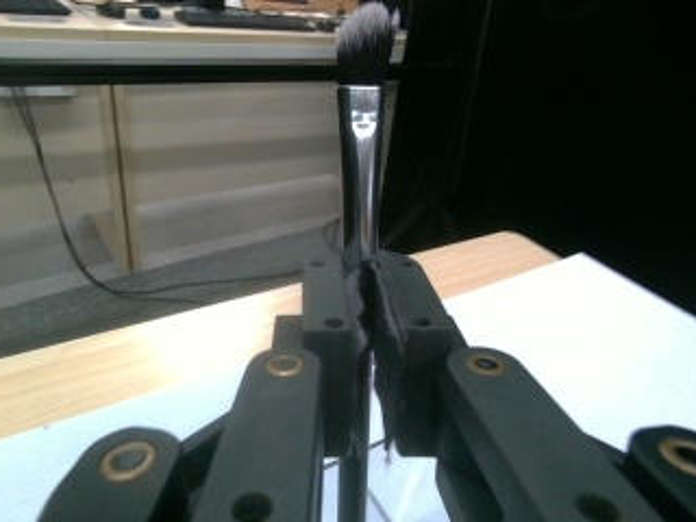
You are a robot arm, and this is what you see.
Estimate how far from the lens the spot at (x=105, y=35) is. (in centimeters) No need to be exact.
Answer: roughly 105 cm
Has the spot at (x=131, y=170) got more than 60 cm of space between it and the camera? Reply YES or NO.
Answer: YES
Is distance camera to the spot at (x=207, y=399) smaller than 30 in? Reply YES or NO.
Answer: YES
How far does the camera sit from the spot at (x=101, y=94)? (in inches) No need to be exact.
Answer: roughly 45 in
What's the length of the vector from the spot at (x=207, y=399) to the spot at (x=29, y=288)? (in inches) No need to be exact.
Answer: roughly 52 in
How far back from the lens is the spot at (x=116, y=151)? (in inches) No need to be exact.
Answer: roughly 49 in
